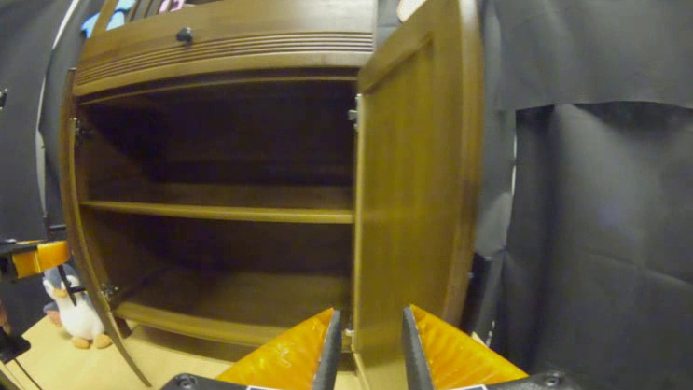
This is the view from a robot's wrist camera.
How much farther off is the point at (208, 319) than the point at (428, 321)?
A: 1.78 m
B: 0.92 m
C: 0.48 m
C
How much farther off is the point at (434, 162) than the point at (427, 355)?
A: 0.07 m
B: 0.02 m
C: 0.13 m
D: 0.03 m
A
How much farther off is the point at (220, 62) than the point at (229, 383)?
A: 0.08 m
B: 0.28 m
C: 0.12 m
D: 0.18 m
B
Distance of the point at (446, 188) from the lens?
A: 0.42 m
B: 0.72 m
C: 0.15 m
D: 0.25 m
C
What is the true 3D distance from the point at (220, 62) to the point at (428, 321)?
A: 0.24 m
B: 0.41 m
B
